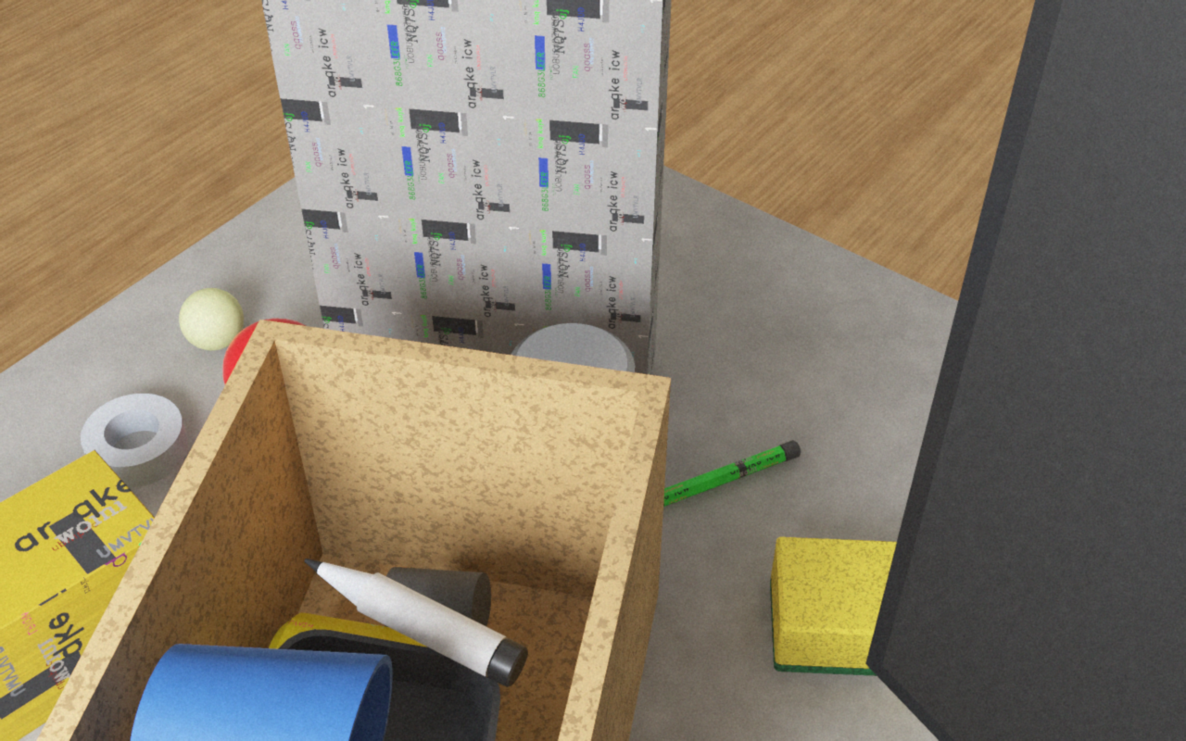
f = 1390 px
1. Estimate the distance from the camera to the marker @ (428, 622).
Approximately 59.5 centimeters.
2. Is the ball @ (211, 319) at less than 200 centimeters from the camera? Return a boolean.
True
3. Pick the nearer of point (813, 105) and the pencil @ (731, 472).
The nearer one is the pencil @ (731, 472).
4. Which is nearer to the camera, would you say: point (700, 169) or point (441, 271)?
It looks like point (441, 271) is nearer.
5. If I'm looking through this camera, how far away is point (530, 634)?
Around 74.3 centimeters.
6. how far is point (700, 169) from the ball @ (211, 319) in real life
167.5 centimeters or so.
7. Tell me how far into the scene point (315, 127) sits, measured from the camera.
It's about 72.7 centimeters away.
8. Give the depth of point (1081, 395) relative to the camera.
It's about 42.9 centimeters away.
